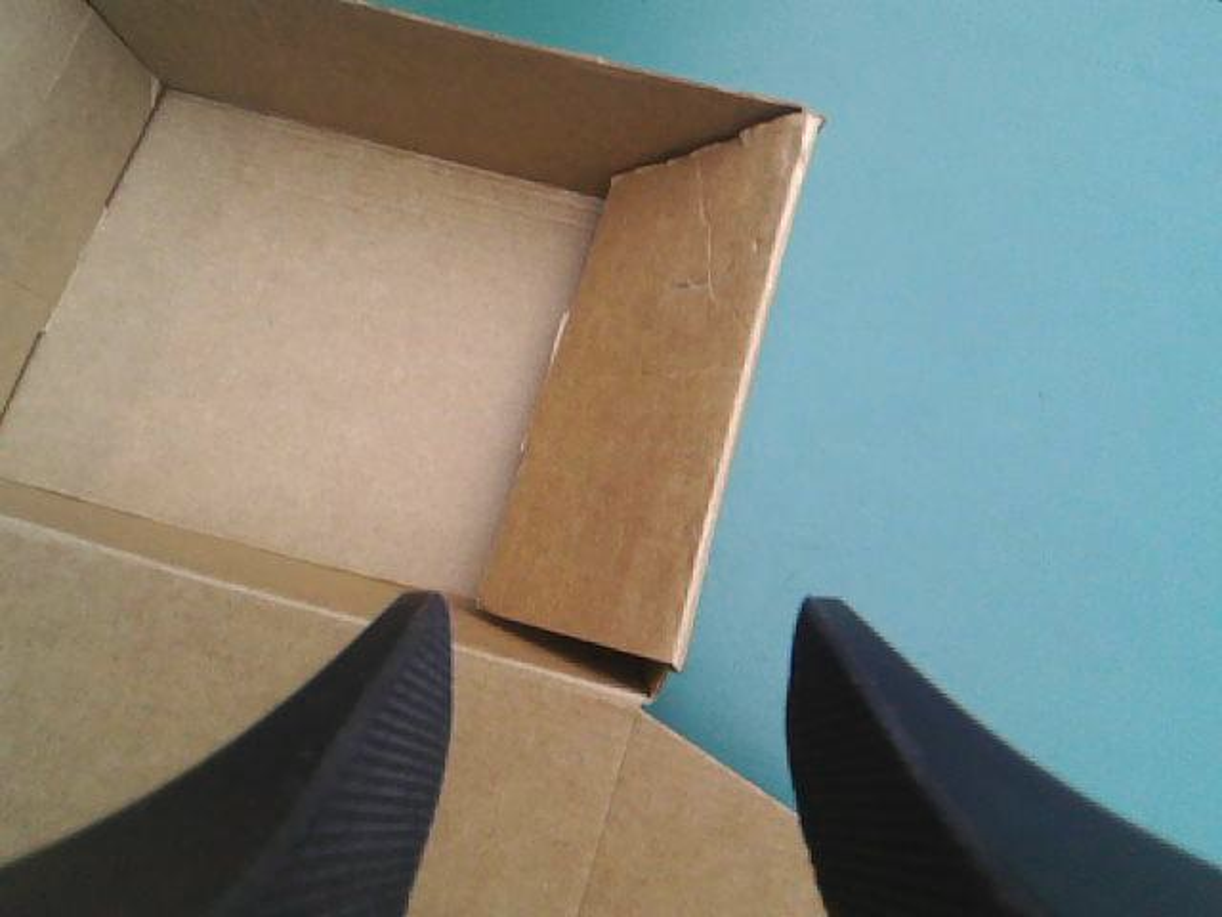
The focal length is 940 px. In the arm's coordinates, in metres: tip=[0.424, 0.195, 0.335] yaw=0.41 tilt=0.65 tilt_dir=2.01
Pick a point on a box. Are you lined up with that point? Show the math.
Box: at (384, 300)
Where the gripper would land if lowered vertically: (622, 679)
Error right in the picture ≈ -0.100 m
Error up in the picture ≈ 0.149 m
Picture right, in the arm's axes = (cos(yaw), sin(yaw)) = (cos(0.41), sin(0.41)) = (0.917, 0.399)
Picture up, in the arm's axes = (-sin(yaw), cos(yaw)) = (-0.399, 0.917)
Move = error right × picture right + error up × picture up = -0.100 × (0.917, 0.399) + 0.149 × (-0.399, 0.917) = (-0.151, 0.097) m
Target = tip + move = (0.424, 0.195) + (-0.151, 0.097) = (0.273, 0.292) m
Length of the move = √((-0.151)² + 0.097²) = 0.179 m
Lined up (within 0.02 m)? 0.179 ≥ 0.02, so no
